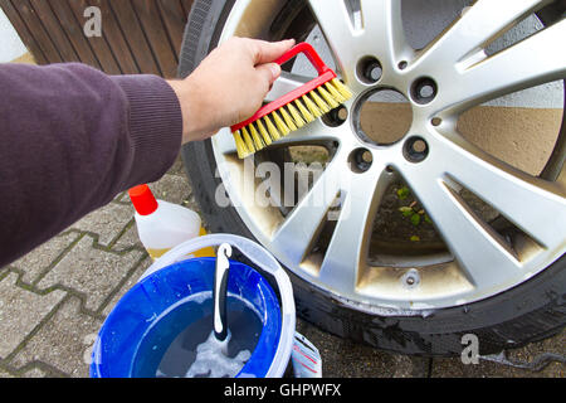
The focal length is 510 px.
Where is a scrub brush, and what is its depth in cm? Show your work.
Location: (292, 106)
Edges: (238, 151), (333, 72)
Apparent span = √((333 − 238)² + (151 − 72)²) = 124 px
Real span ≈ 15.5 cm
Depth = focal length × real span / apparent span = 510 × 15.5 / 124 = 63.8 cm
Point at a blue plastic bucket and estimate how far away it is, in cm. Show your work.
Location: (179, 314)
Edges: (96, 341), (274, 294)
Apparent span = √((274 − 96)² + (341 − 294)²) = 184 px
Real span ≈ 22.7 cm
Depth = focal length × real span / apparent span = 510 × 22.7 / 184 = 62.9 cm
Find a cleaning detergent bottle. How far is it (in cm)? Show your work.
Location: (164, 223)
Edges: (128, 193), (211, 256)
Apparent span = √((211 − 128)² + (256 − 193)²) = 104 px
Real span ≈ 15.5 cm
Depth = focal length × real span / apparent span = 510 × 15.5 / 104 = 76.0 cm
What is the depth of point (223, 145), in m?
0.722
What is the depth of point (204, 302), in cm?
66.5
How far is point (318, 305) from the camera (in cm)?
70.4
